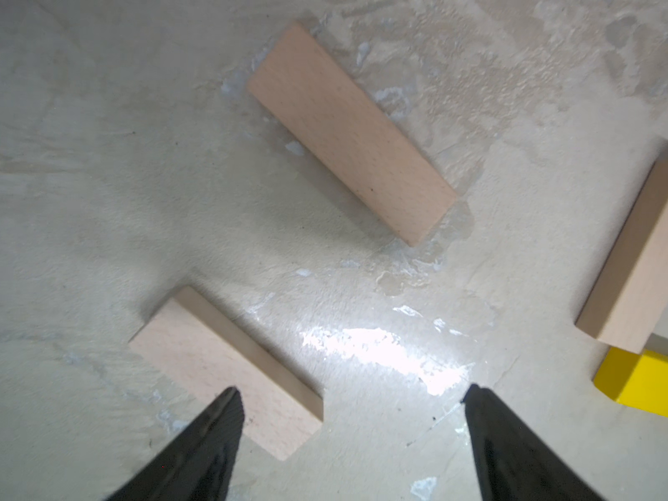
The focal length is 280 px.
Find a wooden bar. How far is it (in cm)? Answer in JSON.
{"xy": [300, 84], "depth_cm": 10.5}
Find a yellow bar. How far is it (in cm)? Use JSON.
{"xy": [654, 383], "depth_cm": 15.4}
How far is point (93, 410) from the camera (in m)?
0.137
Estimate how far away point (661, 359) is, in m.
0.154
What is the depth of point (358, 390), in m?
0.151
